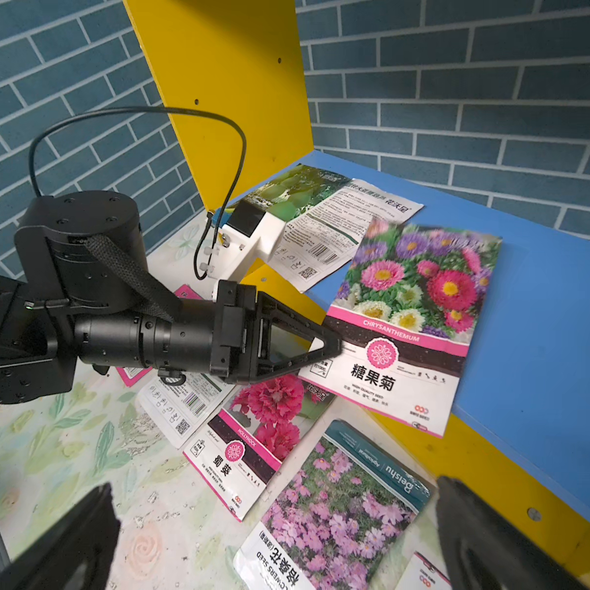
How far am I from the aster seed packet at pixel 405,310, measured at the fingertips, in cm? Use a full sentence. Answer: From the fingertips, the distance to the aster seed packet at pixel 405,310 comes to 22 cm.
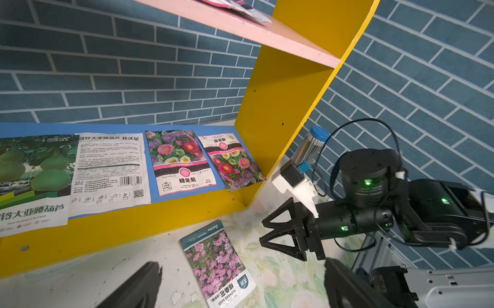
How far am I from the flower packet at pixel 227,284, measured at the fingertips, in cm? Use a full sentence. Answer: From the fingertips, the distance to the flower packet at pixel 227,284 comes to 35 cm.
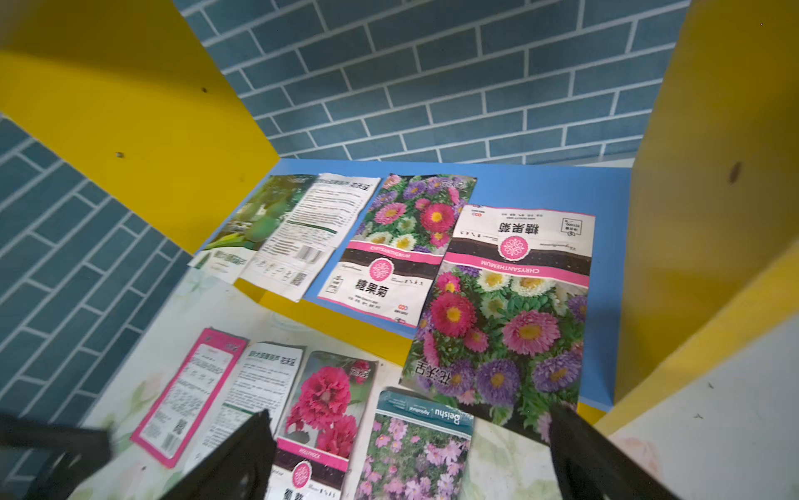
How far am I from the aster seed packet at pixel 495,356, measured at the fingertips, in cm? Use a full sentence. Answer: From the fingertips, the distance to the aster seed packet at pixel 495,356 comes to 12 cm.
